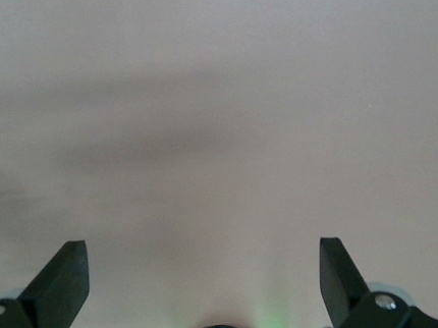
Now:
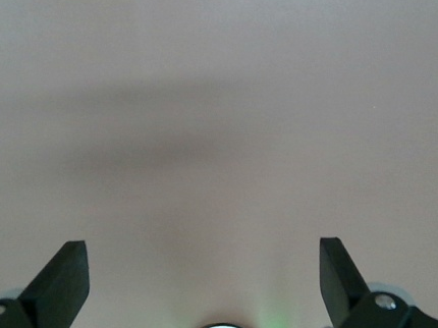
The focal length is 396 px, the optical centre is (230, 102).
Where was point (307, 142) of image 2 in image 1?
[302, 142]
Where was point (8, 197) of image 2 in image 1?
[0, 204]
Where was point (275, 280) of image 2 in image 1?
[273, 281]
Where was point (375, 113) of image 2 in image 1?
[371, 111]
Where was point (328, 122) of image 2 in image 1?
[323, 122]
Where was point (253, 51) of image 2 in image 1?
[244, 51]
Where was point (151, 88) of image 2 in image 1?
[141, 90]
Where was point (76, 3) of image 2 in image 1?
[62, 6]
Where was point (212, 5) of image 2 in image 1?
[201, 4]
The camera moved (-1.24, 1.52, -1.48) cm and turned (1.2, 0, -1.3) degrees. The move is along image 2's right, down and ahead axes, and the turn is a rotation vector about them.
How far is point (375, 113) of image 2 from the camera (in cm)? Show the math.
Match in image 1: (371, 111)
Lens distortion: small
Corrected for the turn = (371, 111) rotated by (-1.2, 0, 1.3) degrees = (371, 123)
Parallax in y = 123 - 113 = 10 px
Pixels from centre = 123 - 102 = 21 px
Depth = (focal length * move down - pixels from centre * move ahead) / parallax = (396 * 1.52 - 21 * (-1.48)) / 10 = (601.92 - (-31.08)) / 10 = 633 / 10 = 63.3 cm
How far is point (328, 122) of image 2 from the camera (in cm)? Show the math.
Match in image 1: (323, 122)
Lens distortion: small
Corrected for the turn = (323, 122) rotated by (-1.2, 0, 1.3) degrees = (323, 132)
Parallax in y = 132 - 122 = 10 px
Pixels from centre = 132 - 102 = 30 px
Depth = (focal length * move down - pixels from centre * move ahead) / parallax = (396 * 1.52 - 30 * (-1.48)) / 10 = (601.92 - (-44.4)) / 10 = 646.32 / 10 = 64.6 cm
